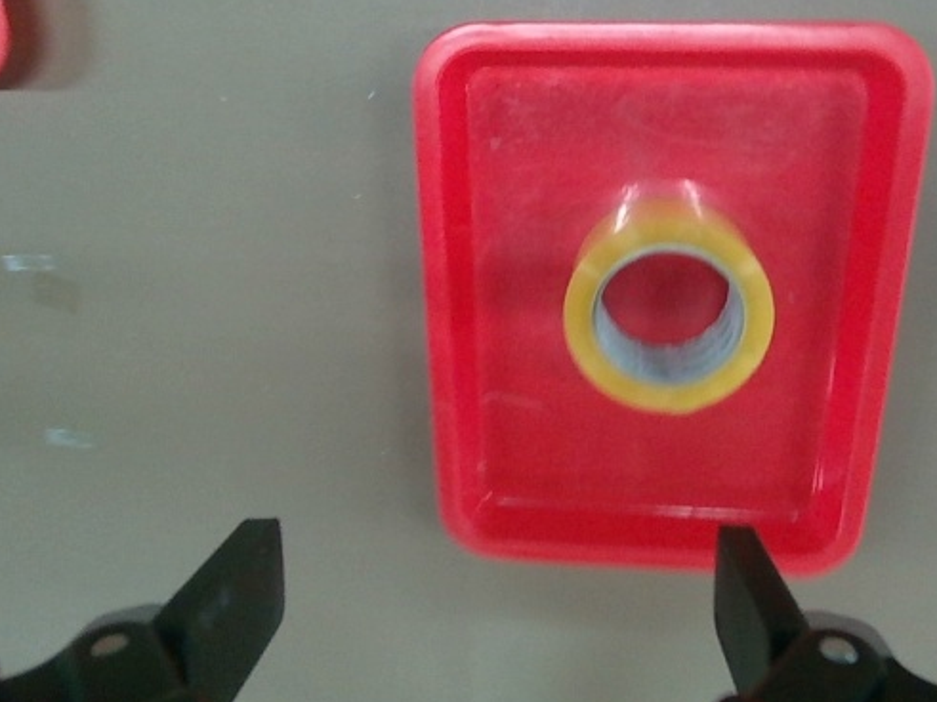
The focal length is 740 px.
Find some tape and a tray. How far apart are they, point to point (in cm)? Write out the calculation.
Tape: pixel (668, 321), depth ≈ 44.8 cm
Tray: pixel (495, 195), depth ≈ 43.1 cm
Gap across the image ≈ 12.8 cm
Depth gap = 44.8 - 43.1 = 1.7 cm
Total distance = √(gap across the image² + depth gap²) = √(12.8² + 1.7²) = 12.9 cm
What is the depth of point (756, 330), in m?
0.394
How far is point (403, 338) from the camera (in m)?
0.470
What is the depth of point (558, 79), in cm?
40.6
